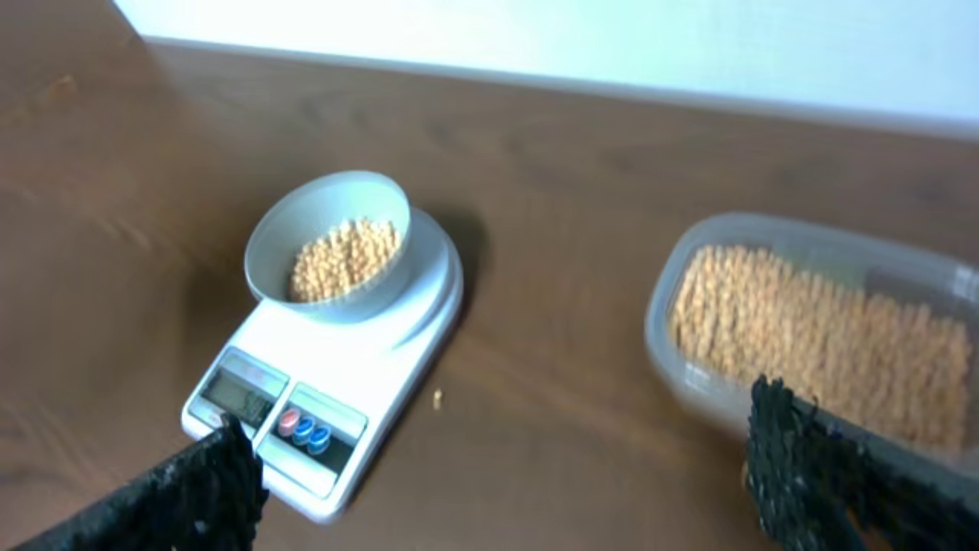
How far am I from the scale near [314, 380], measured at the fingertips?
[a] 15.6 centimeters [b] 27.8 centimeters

[b]

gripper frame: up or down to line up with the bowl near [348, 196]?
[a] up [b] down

[b]

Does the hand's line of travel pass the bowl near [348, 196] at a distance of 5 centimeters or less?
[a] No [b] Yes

[a]

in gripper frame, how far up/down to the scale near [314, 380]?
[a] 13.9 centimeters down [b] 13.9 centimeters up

[a]

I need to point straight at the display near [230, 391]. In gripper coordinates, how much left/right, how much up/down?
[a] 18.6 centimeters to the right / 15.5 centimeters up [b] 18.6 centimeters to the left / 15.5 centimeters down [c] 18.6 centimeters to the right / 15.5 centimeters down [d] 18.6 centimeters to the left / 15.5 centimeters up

[b]

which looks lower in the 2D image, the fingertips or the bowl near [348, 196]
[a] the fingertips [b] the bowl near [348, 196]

[a]

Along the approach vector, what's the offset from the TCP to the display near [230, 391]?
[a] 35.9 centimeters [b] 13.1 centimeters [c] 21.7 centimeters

[c]

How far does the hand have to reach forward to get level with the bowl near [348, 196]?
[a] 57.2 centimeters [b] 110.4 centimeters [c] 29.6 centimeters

[c]

